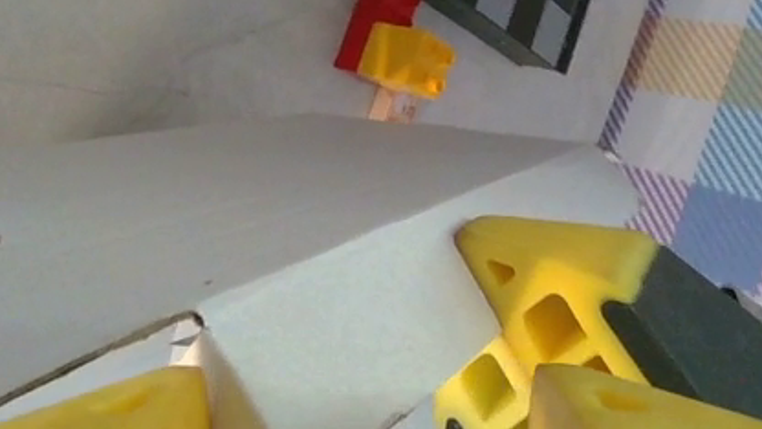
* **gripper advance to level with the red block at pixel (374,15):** 13.4 inches.
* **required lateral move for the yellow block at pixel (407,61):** Right.
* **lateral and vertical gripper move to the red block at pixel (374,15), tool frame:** Right by 0.3 inches, down by 2.1 inches.
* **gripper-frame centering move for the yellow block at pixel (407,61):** Right by 1.0 inches, down by 2.7 inches.
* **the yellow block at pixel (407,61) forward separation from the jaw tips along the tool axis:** 12.0 inches.
